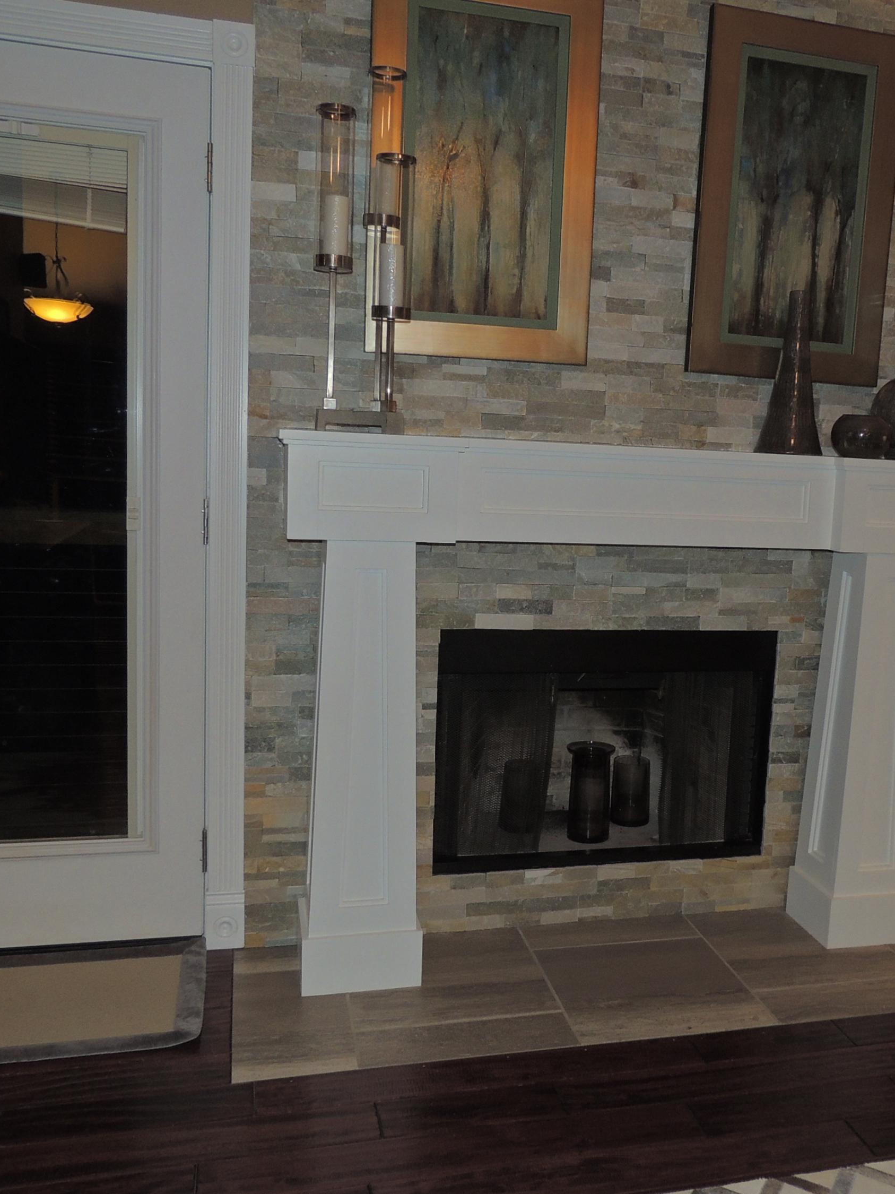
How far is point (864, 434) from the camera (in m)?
2.663
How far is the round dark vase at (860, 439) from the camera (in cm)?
271.8
